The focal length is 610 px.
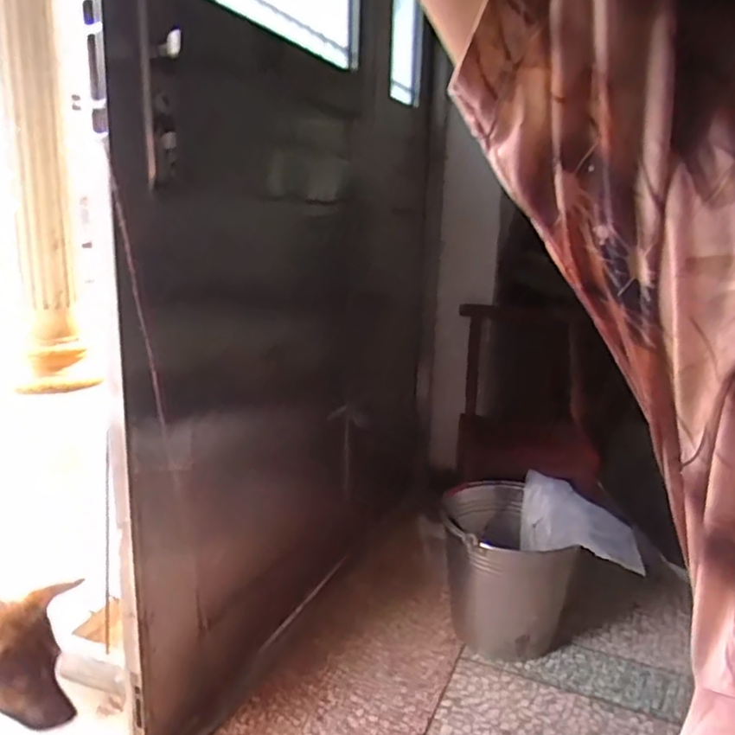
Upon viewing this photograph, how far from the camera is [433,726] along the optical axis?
1143mm

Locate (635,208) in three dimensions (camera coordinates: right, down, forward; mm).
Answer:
(88, -52, 199)

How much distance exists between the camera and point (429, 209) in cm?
157.7

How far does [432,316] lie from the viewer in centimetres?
186.1

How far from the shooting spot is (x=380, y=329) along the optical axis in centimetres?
187.7

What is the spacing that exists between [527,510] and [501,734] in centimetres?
46.1

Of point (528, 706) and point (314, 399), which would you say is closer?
point (528, 706)

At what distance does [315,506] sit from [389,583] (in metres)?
0.495

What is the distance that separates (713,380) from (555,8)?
0.415 ft

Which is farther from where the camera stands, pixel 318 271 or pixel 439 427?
pixel 439 427

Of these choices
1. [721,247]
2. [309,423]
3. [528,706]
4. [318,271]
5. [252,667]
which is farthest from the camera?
[309,423]

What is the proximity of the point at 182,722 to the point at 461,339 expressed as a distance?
1253 millimetres

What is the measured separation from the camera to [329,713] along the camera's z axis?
115.8 cm

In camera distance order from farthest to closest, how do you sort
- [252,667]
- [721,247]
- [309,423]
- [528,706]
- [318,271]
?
1. [309,423]
2. [318,271]
3. [252,667]
4. [528,706]
5. [721,247]

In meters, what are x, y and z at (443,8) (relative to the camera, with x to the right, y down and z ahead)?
(0.028, -0.133, 0.226)

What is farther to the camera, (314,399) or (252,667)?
(314,399)

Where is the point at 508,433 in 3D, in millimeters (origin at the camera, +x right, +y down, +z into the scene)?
(450, 212, 1950)

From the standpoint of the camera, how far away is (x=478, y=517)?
58.44 inches

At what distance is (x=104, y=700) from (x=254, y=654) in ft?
1.015

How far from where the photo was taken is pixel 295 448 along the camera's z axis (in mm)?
1920

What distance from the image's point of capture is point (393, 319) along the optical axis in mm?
1848

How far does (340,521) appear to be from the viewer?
2006mm

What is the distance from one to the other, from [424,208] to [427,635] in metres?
1.036
